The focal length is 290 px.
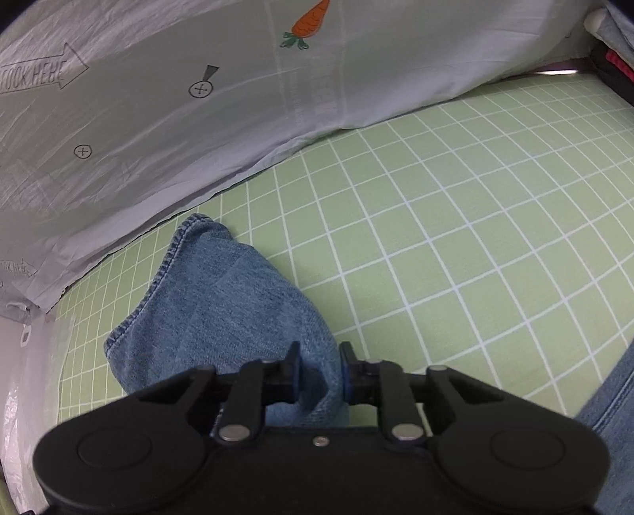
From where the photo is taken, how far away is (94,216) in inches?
14.29

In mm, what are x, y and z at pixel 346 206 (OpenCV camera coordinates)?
(21, -63, 270)

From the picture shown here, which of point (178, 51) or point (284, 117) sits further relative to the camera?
point (284, 117)

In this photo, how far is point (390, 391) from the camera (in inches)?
2.95

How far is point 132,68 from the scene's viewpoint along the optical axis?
207 millimetres

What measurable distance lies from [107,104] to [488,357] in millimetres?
445

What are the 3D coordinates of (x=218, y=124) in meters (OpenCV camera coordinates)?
(-0.130, -0.186, 0.316)

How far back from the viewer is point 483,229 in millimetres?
210

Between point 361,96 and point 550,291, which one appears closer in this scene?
point 550,291

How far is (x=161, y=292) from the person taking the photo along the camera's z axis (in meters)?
0.244

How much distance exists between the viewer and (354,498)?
39mm

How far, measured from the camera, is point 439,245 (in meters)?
0.216

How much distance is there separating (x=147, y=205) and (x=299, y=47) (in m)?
0.302

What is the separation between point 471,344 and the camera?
17.0 cm

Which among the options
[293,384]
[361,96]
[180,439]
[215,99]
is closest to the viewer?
[180,439]

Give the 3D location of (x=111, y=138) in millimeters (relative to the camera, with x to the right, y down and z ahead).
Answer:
(-274, -176, 278)

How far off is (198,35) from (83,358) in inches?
16.78

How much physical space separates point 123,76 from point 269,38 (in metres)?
0.167

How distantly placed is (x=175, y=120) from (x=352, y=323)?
31.3cm

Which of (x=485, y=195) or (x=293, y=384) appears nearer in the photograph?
(x=293, y=384)

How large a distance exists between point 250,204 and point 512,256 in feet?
0.885

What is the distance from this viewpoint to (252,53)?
24.6 centimetres

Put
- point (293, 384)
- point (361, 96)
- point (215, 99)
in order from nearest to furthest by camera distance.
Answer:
point (293, 384) < point (215, 99) < point (361, 96)
